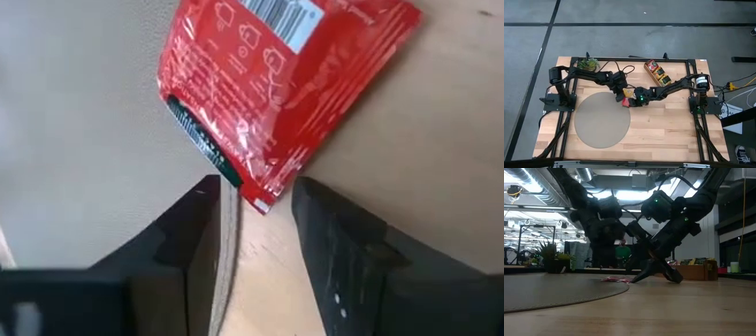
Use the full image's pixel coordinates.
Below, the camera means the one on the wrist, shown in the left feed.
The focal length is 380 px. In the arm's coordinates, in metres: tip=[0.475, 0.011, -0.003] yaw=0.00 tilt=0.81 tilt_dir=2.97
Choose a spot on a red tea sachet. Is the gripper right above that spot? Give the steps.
Red tea sachet: at (278, 53)
Spot straight below the gripper: (264, 196)
Offset right in the picture ≈ 0.009 m
Offset up in the picture ≈ 0.041 m
Picture right, in the arm's axes = (cos(yaw), sin(yaw)) = (cos(0.00), sin(0.00)) = (1.000, 0.000)
Picture up, in the arm's axes = (-sin(yaw), cos(yaw)) = (0.000, 1.000)
Move = offset right × picture right + offset up × picture up = 0.009 × (1.000, 0.000) + 0.041 × (0.000, 1.000) = (0.009, 0.041) m
New position = tip + move = (0.475, 0.011) + (0.009, 0.041) = (0.484, 0.052) m
Length of the move = √(0.009² + 0.041²) = 0.042 m
Lined up (within 0.02 m)? 0.042 ≥ 0.02, so no
